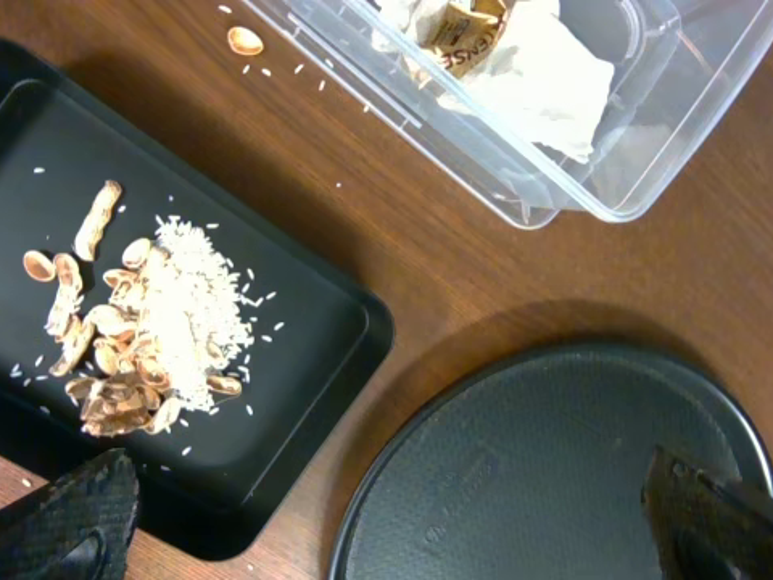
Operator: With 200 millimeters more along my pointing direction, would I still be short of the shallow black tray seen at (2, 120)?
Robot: yes
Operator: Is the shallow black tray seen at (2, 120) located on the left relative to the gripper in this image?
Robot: yes
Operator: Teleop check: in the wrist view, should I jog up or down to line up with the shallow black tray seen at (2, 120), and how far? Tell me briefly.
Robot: Approximately 30 millimeters up.
